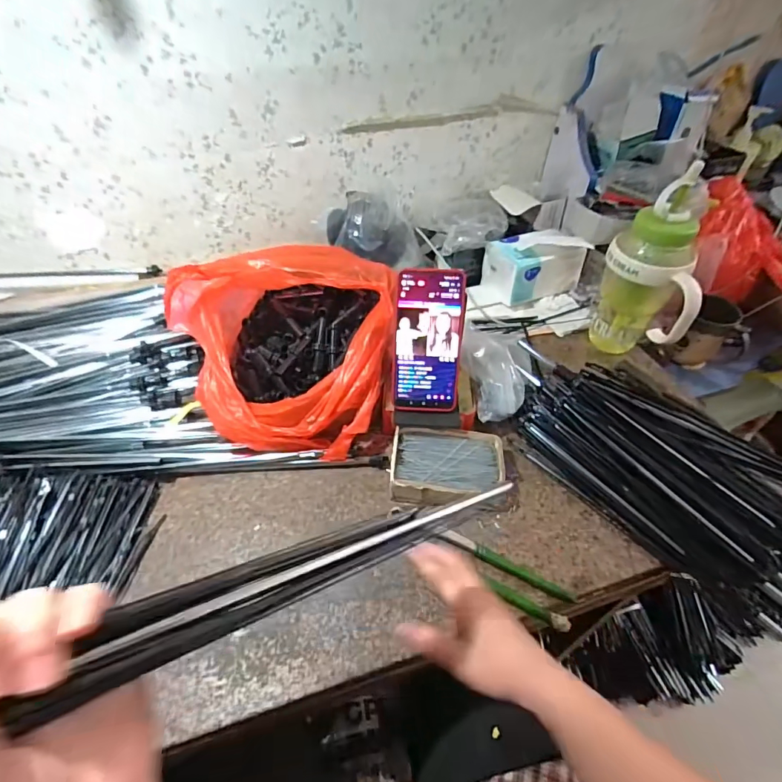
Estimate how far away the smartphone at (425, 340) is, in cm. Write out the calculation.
Edges: (432, 268), (427, 412)
Real size parallel to the image plane ≈ 16.6 cm
Size in the image = √((432 - 427)² + (412 - 268)²) = 144 px
Focal length ≈ 430 px
Depth = focal length · real size / size in the image = 430 · 16.6 / 144 = 49.6 cm
